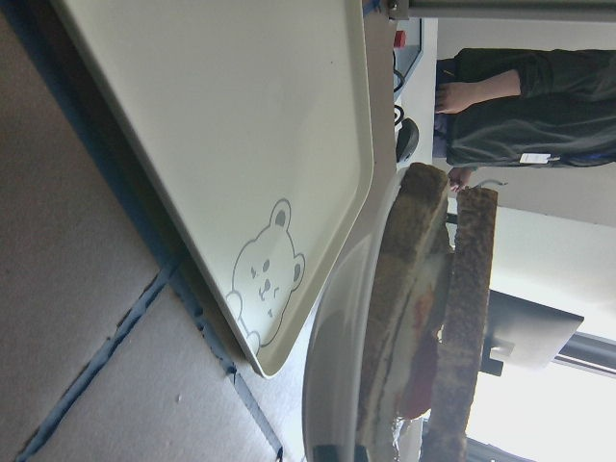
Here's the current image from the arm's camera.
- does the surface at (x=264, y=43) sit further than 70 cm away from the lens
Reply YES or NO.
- NO
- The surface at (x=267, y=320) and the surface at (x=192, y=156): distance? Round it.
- Best guess: 17 cm.
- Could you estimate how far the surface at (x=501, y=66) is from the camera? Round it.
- I'd say 143 cm.
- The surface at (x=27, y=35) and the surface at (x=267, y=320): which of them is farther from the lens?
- I think the surface at (x=267, y=320).
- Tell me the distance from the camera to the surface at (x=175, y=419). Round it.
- That's 28 cm.
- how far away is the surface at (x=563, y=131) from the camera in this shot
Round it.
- Approximately 142 cm.
